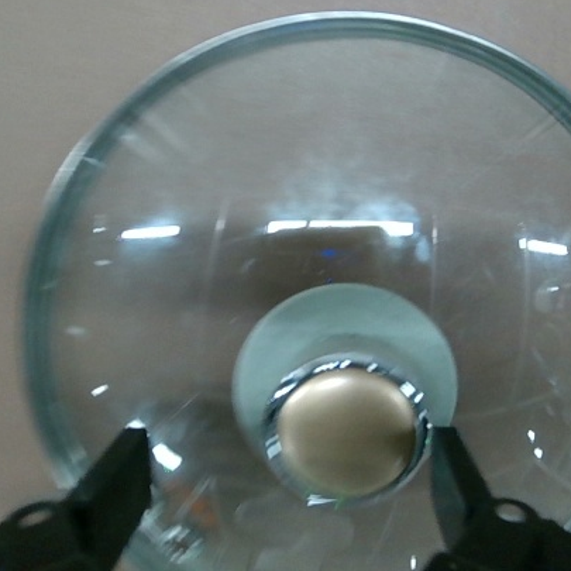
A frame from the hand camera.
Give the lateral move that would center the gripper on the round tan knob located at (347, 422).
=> 0.6 inches to the right
